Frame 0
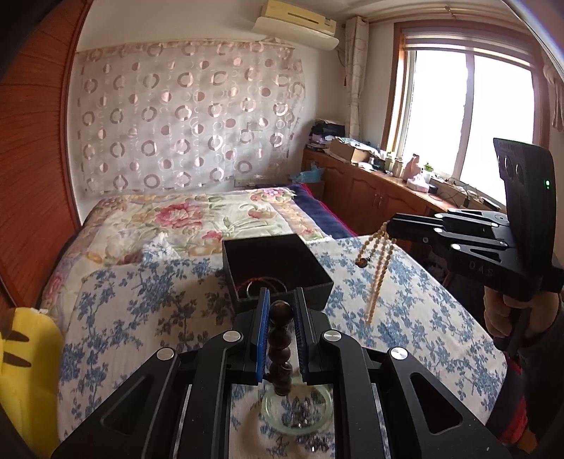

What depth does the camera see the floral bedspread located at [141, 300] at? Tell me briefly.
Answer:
26.7 cm or so.
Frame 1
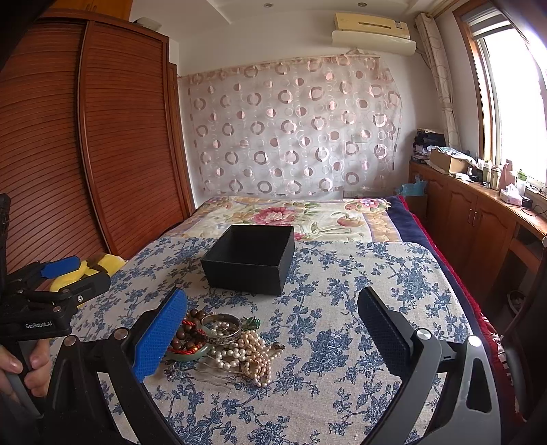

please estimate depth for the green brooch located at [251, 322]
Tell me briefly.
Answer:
Approximately 25.8 cm.
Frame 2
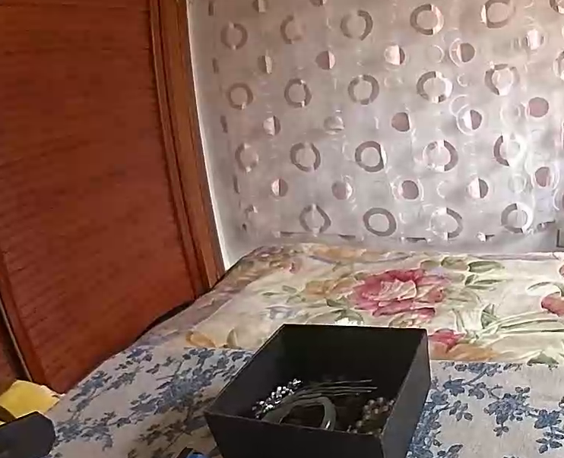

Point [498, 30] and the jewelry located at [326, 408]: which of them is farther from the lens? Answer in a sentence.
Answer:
Point [498, 30] is further.
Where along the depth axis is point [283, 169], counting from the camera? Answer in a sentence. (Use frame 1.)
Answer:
The camera is 214.6 cm from point [283, 169].
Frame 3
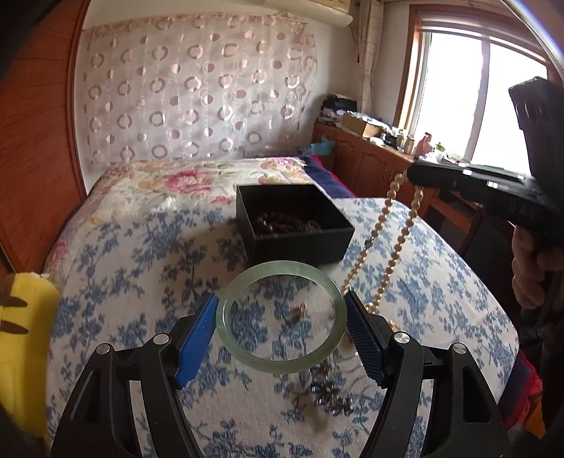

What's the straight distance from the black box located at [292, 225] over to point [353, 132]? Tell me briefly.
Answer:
175.6 cm or so.
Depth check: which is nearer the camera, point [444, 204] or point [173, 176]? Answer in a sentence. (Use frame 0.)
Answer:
Point [444, 204] is in front.
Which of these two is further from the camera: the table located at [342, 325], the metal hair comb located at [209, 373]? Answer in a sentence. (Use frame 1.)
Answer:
My answer is the table.
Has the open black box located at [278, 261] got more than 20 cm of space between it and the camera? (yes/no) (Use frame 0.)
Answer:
yes
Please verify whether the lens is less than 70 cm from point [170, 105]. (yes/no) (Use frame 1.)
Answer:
no
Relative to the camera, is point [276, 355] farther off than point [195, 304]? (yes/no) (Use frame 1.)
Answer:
no
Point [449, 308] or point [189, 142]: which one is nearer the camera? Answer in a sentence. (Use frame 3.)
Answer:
Point [449, 308] is closer.
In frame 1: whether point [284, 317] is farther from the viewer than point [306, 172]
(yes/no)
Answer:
no
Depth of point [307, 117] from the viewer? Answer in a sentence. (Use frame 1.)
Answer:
Point [307, 117] sits about 186.1 cm away.
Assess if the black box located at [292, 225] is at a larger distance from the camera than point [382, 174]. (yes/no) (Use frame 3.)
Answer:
no
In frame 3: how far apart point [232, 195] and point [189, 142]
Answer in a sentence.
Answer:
That's roughly 122.5 cm.
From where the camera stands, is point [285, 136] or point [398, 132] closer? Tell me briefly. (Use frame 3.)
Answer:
Point [398, 132], it seems.
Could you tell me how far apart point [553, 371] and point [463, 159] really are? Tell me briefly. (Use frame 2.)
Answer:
roughly 182.4 cm
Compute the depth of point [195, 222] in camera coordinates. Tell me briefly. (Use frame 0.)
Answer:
104.5 cm or so.
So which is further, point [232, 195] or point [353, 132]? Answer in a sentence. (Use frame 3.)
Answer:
I'd go with point [353, 132].
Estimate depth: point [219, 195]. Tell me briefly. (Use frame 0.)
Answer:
Around 133.5 cm.
